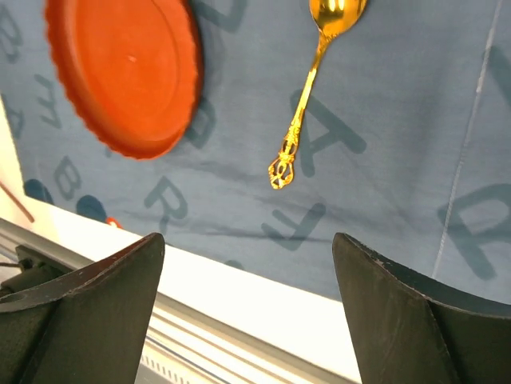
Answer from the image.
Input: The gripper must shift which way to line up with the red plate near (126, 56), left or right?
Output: left
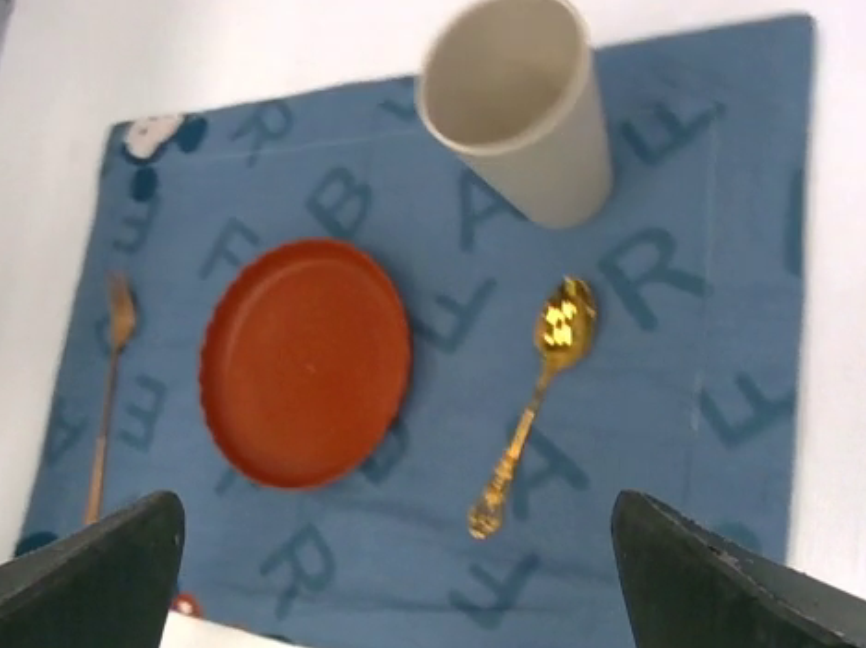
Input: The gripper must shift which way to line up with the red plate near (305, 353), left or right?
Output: left
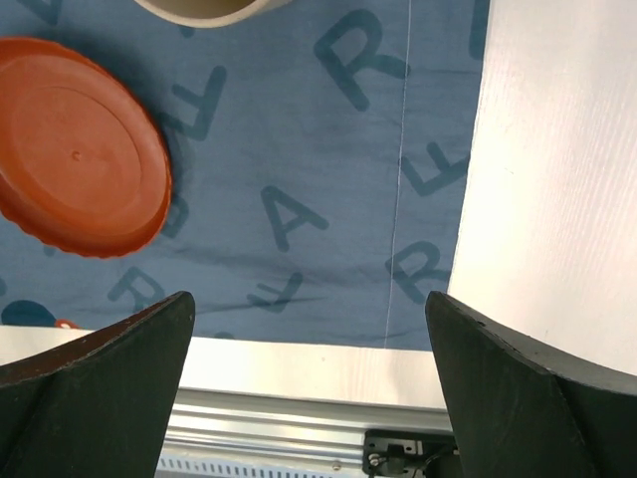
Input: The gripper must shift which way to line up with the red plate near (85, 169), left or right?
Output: left
